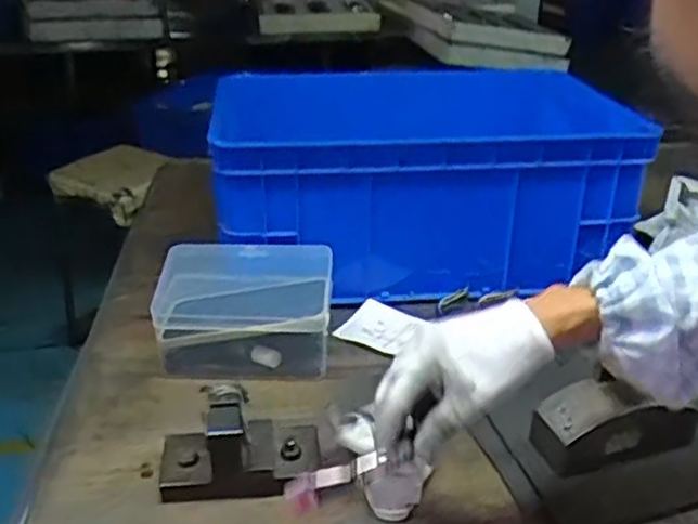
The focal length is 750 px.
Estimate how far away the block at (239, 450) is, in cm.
62.0
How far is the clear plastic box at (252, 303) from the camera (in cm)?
79.0
